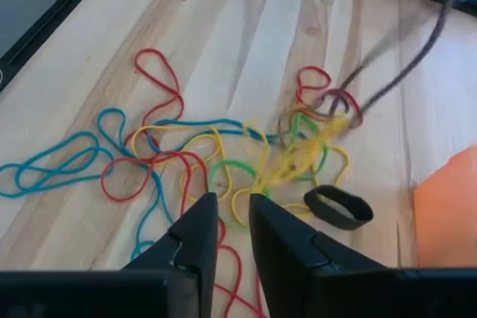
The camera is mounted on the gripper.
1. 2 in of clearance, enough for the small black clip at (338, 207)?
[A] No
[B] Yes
B
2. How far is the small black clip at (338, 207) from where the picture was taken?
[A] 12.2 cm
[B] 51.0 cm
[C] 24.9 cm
C
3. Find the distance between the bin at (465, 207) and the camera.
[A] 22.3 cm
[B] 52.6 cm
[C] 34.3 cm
A
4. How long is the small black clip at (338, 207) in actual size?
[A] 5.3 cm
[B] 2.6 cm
A
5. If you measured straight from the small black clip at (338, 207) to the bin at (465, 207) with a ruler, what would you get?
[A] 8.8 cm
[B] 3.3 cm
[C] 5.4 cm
A
